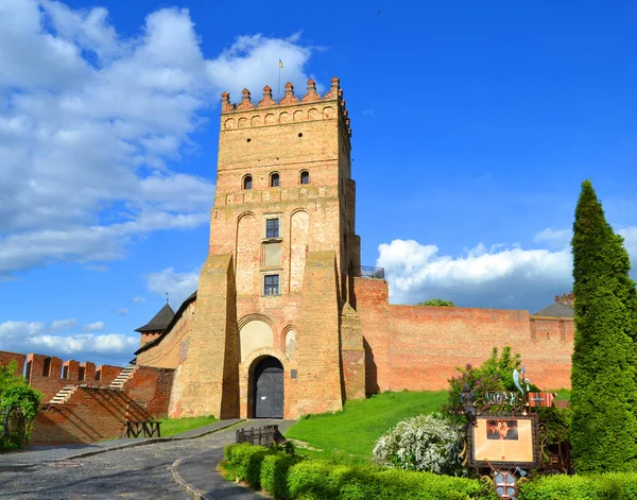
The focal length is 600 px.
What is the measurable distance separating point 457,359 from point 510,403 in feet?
71.4

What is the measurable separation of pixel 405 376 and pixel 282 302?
7637 millimetres

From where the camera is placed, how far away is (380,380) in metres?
31.9

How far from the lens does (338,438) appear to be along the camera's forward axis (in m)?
20.6

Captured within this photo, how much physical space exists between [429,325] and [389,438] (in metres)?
19.2

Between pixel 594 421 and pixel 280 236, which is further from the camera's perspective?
pixel 280 236

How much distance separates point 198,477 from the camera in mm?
13656

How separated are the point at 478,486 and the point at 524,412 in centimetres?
220

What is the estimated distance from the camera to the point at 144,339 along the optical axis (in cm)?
4956

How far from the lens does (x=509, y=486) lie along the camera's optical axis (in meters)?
9.35

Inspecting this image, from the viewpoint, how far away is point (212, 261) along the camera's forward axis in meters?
32.1

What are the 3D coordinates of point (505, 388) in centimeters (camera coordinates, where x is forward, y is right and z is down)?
(1944, 604, 445)

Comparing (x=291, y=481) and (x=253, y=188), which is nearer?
(x=291, y=481)

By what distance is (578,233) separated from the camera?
537 inches

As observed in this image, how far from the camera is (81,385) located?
26484 millimetres

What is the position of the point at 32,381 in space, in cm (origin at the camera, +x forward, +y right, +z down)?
(2739, -1299, 598)

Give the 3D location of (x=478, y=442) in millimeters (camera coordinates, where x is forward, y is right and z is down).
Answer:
(10047, 2661, 3201)

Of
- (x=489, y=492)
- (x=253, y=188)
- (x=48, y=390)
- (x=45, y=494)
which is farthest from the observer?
(x=253, y=188)

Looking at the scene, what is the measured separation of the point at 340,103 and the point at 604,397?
25962mm

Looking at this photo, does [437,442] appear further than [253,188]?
No

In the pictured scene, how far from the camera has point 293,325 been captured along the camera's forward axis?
30.9 metres

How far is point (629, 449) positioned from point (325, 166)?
2370 centimetres

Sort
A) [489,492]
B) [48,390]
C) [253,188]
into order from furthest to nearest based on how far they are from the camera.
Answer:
[253,188]
[48,390]
[489,492]
